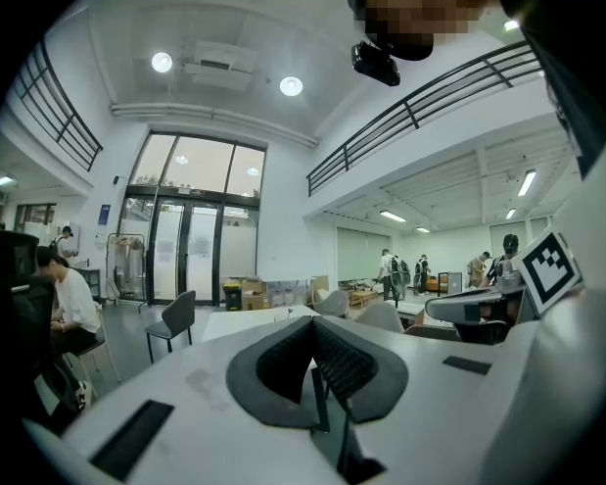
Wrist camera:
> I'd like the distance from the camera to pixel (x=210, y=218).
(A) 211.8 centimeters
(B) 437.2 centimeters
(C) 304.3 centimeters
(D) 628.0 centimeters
C
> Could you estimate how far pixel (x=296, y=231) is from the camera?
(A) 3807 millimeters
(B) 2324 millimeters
A
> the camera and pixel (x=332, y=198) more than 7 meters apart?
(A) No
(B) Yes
A
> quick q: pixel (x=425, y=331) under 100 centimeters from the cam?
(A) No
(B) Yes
B
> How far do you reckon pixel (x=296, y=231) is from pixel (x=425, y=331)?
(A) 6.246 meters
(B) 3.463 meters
B
